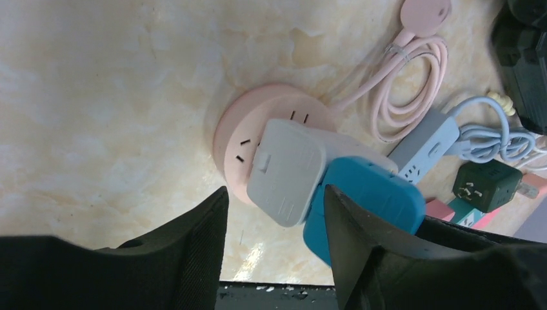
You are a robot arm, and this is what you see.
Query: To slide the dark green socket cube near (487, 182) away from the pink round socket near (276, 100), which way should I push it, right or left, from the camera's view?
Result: Right
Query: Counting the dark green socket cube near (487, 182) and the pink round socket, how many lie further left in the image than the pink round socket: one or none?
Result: None
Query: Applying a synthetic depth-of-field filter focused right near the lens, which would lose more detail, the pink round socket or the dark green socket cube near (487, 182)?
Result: The dark green socket cube
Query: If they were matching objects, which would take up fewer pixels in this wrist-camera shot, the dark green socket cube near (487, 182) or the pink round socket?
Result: The dark green socket cube
